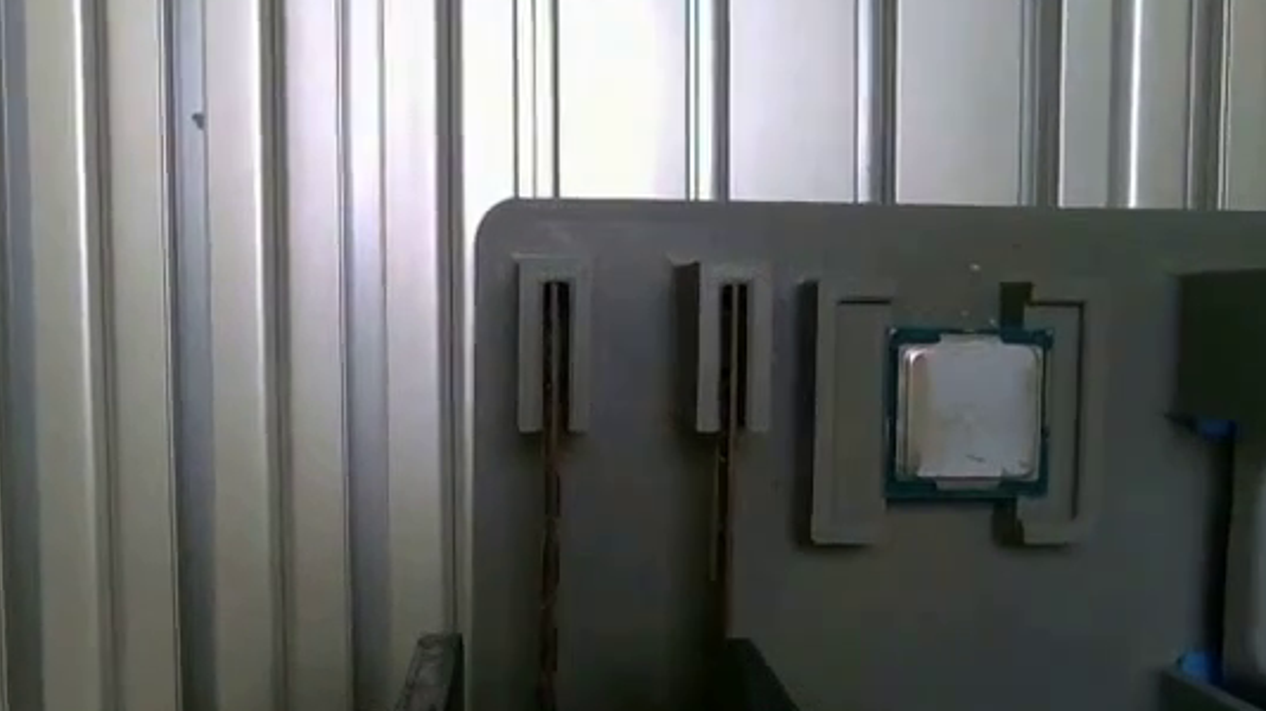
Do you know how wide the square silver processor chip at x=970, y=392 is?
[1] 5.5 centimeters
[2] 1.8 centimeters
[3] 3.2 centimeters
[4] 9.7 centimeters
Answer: 3
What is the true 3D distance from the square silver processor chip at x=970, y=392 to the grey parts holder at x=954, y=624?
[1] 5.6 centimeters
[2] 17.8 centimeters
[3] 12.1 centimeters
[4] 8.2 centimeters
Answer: 1
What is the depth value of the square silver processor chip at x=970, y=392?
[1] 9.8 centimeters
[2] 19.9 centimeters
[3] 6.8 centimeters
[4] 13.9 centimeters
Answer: 2
